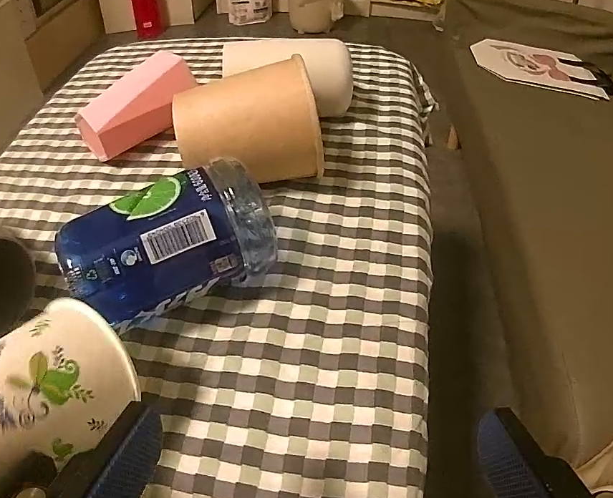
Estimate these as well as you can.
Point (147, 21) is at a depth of 1.68 m.
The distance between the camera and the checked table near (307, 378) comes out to 0.22 m.
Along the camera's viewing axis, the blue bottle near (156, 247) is 0.20 m out.
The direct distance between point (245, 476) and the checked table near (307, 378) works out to 0.06 m.
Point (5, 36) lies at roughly 1.14 m from the camera.
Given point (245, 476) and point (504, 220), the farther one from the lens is point (504, 220).
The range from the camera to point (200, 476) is 0.18 m.
